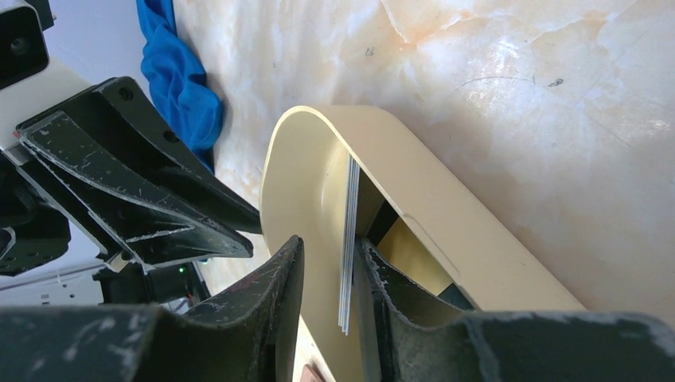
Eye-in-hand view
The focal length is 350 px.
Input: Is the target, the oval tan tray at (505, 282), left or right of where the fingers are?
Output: right
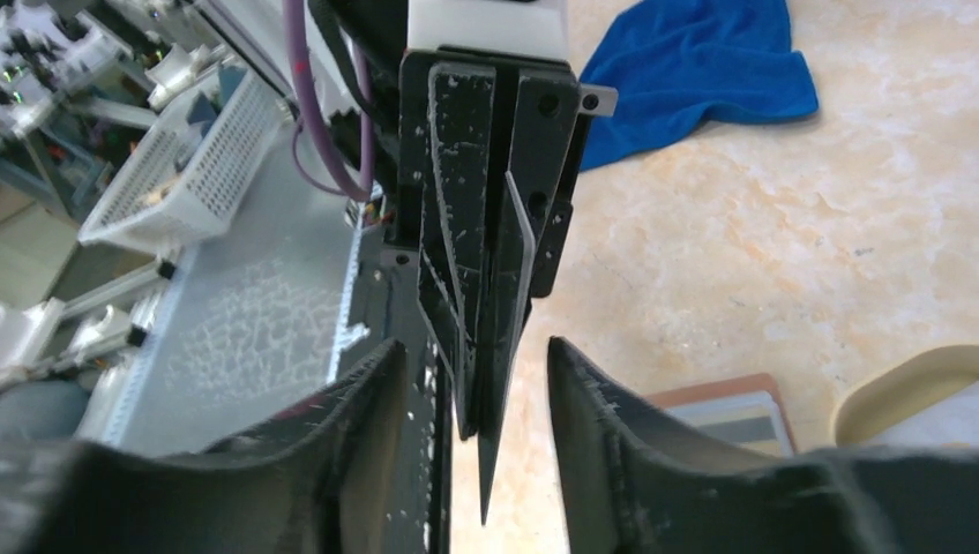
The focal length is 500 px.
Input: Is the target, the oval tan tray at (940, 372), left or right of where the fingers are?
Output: right
